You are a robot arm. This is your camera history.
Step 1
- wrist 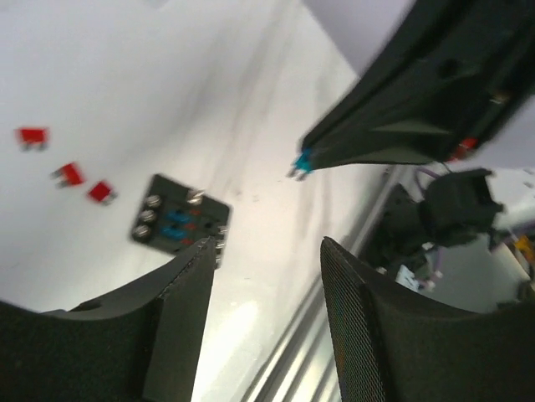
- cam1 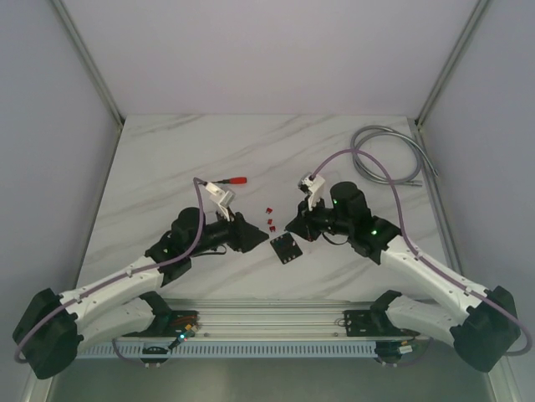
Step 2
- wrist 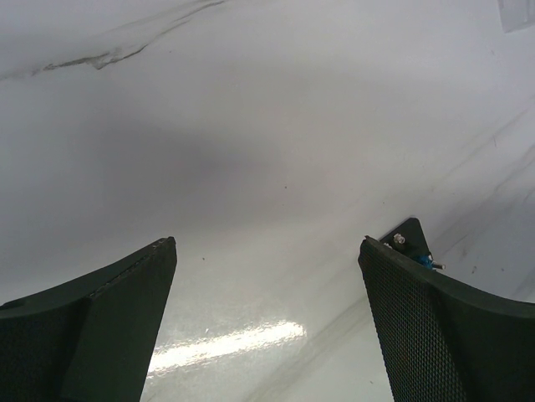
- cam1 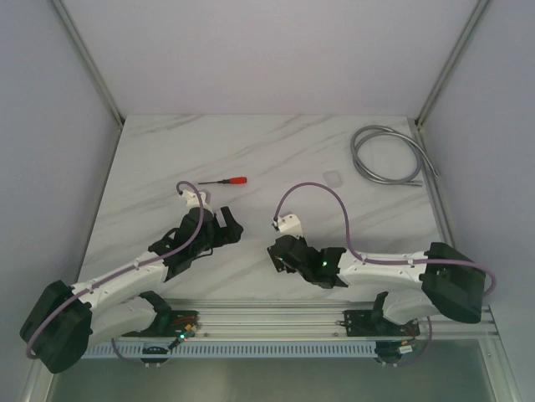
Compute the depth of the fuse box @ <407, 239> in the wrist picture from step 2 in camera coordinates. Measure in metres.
0.273 m.
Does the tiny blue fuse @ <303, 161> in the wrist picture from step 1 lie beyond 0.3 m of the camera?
No.
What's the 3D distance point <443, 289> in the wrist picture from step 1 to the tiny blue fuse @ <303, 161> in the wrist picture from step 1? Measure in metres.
It's about 0.471 m.
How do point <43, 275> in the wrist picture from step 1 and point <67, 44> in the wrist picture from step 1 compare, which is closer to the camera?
Point <43, 275> in the wrist picture from step 1.
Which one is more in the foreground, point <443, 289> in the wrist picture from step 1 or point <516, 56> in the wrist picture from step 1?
Point <516, 56> in the wrist picture from step 1 is nearer.
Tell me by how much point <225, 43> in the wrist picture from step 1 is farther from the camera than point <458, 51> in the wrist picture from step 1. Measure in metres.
About 0.292 m.
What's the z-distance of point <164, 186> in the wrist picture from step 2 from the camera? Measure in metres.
Maybe 0.192 m.
